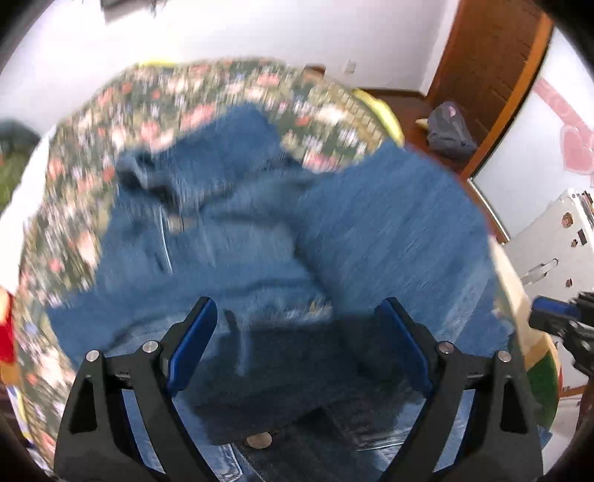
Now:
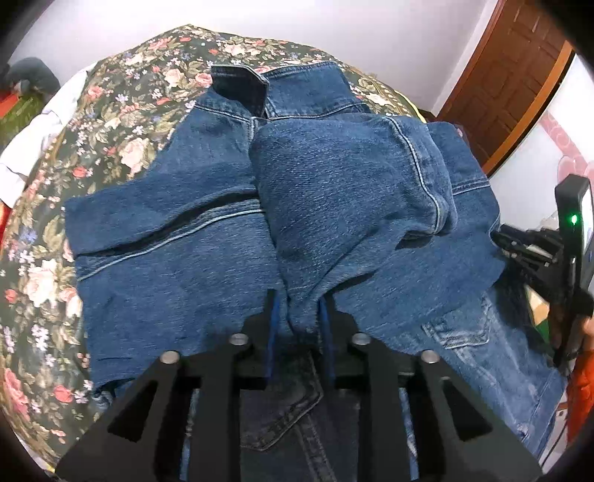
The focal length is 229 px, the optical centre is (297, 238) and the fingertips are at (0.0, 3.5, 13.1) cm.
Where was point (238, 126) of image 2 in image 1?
[151, 224]
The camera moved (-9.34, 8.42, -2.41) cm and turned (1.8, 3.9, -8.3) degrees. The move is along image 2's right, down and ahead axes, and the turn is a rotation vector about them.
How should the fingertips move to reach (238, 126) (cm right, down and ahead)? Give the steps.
Match in image 1: (151, 224)
Lens distortion: too large to triangulate
Depth ≈ 20.5 cm
Right of the camera ≈ -6.0 cm
Down from the camera ≈ -11.3 cm
From the fingertips = (right, down, depth) − fingertips = (-6.0, -11.3, 20.5) − (0.0, 3.5, 13.1) = (-6.0, -14.8, 7.4) cm
Between the fingers? no
